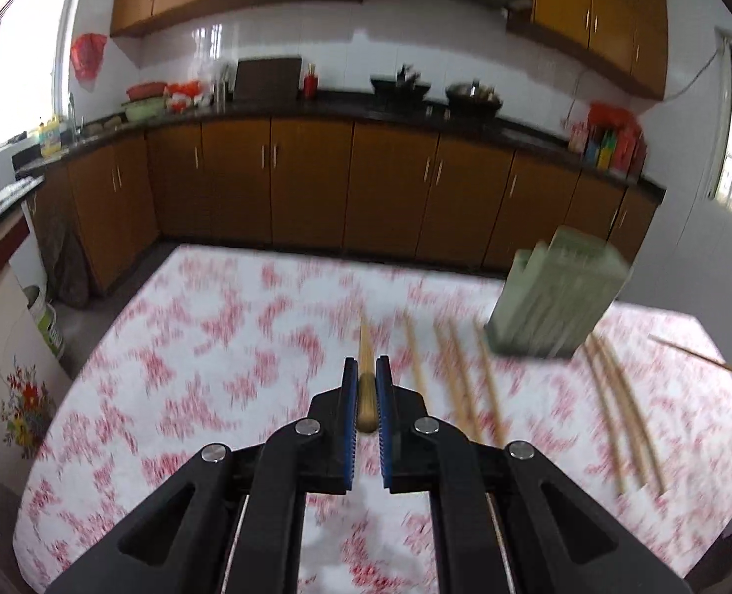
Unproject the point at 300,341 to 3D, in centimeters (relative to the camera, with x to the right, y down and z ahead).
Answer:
(-6.7, 4.6, 30.9)

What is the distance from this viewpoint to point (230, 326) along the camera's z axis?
310 millimetres

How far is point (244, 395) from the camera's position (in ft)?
0.817

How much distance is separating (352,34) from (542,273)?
182.3cm

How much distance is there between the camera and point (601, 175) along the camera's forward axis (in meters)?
1.170

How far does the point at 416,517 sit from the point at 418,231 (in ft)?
4.561

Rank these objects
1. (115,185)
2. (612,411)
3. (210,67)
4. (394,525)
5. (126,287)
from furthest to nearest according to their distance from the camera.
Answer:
(210,67) → (126,287) → (115,185) → (612,411) → (394,525)

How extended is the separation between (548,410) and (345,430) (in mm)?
283

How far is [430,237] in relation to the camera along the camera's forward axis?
1.484 m

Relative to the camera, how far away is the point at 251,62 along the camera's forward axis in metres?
1.330

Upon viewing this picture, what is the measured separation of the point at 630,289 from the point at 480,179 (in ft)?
4.501

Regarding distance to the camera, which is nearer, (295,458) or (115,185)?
(295,458)

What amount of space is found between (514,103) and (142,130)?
7.049 feet

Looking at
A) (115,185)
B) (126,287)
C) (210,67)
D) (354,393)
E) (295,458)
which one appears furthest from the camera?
(210,67)

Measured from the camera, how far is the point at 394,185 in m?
1.329

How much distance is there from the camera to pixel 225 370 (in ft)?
0.871

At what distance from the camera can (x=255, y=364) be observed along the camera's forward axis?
278mm

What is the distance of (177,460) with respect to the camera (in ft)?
0.609

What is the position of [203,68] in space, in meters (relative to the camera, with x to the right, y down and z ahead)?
(-1.013, -1.410, 1.291)

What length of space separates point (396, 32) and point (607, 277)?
5.935 ft

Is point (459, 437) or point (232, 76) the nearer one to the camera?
point (459, 437)

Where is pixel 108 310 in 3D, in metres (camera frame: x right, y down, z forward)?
(-1.223, 0.071, 1.072)

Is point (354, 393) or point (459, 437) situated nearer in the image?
point (459, 437)
